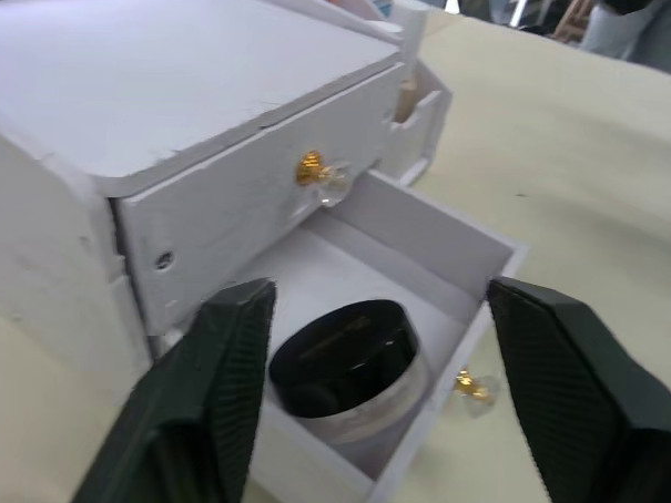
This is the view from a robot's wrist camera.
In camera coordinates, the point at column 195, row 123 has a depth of 12.3cm.
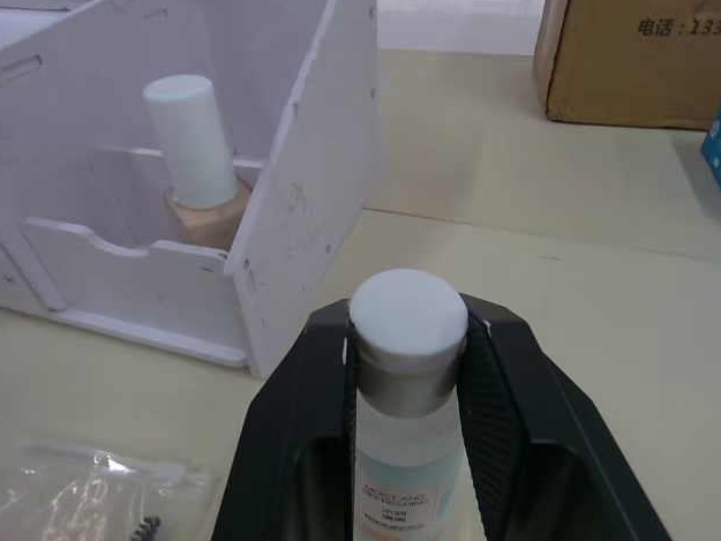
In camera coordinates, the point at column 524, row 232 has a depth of 28.5cm.
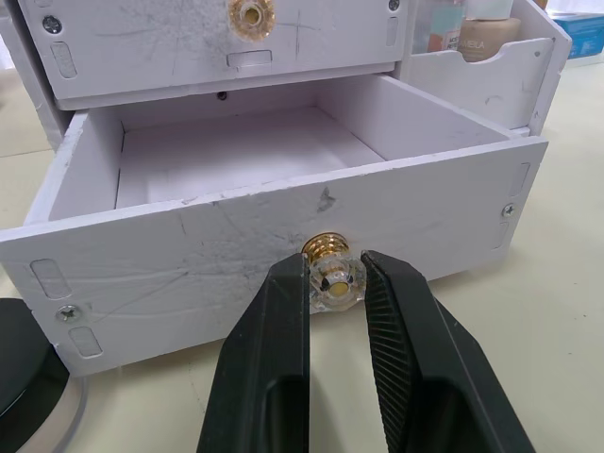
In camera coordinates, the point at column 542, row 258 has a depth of 15.2cm.
